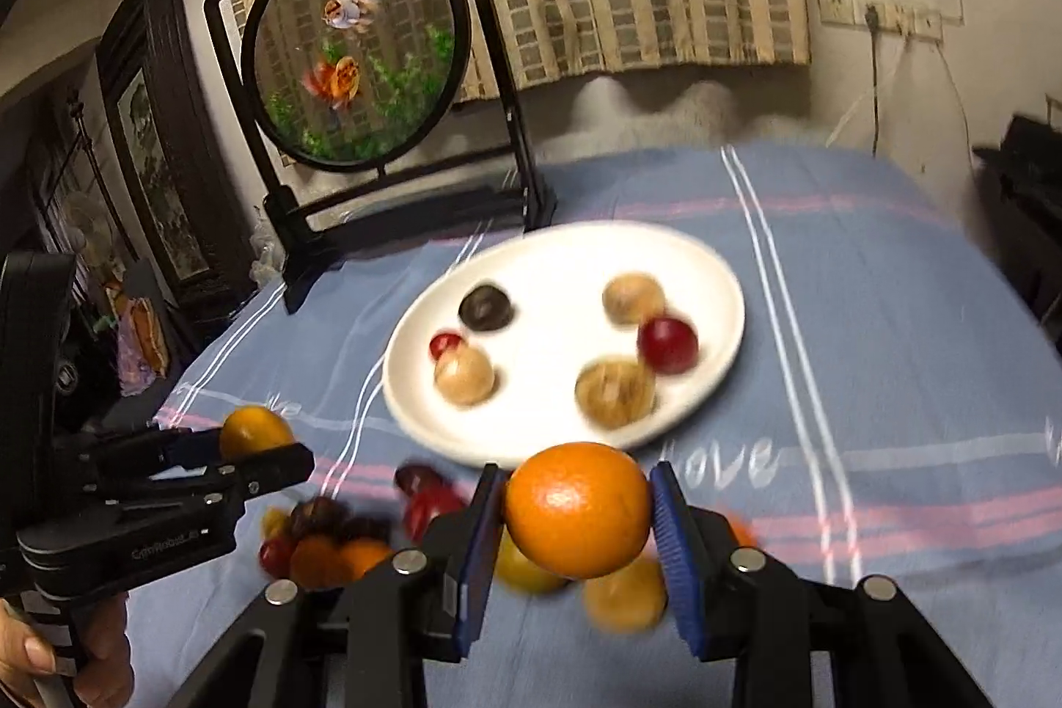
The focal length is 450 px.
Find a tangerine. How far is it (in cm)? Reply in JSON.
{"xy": [576, 500], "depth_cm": 10.0}
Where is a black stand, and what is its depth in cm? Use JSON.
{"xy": [312, 252], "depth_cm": 52.9}
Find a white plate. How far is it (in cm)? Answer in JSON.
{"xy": [556, 271], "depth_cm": 38.8}
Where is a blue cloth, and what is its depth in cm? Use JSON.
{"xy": [898, 424], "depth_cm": 20.5}
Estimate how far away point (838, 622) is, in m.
0.060
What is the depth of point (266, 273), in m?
1.147
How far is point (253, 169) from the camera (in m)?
1.167
